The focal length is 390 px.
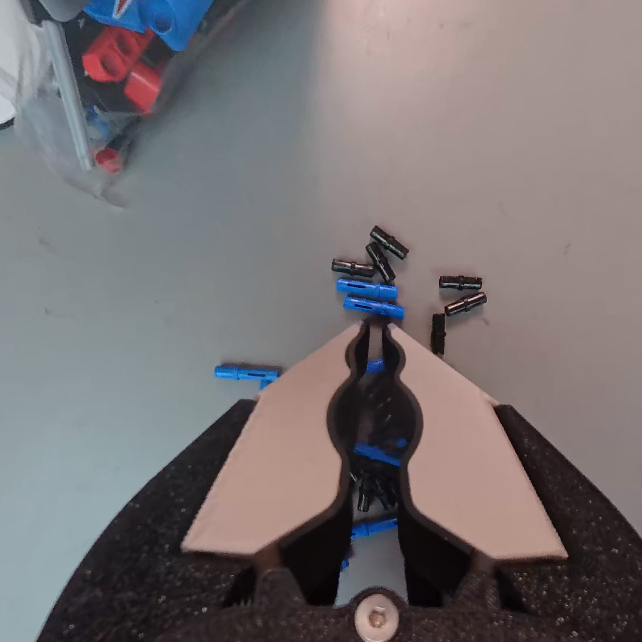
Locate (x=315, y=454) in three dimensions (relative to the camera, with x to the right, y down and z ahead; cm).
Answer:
(-0.1, 2.8, 8.0)

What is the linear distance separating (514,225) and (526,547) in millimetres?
128

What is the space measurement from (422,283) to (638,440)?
11.1cm

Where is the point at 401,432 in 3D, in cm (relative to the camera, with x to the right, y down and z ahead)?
(3.3, 4.5, 14.7)

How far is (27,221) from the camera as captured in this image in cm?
17.1

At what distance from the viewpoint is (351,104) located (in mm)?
160

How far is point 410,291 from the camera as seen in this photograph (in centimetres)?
15.3

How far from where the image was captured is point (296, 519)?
0.066m

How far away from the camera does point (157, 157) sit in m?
0.167

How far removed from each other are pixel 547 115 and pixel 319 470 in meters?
0.160

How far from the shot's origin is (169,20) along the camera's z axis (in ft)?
0.428

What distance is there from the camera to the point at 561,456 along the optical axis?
72 mm

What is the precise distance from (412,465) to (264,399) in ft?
0.135

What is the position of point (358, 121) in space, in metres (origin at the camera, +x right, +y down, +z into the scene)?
(0.016, -0.075, 0.159)

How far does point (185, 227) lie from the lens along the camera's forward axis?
16.5cm

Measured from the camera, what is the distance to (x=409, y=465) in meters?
0.074
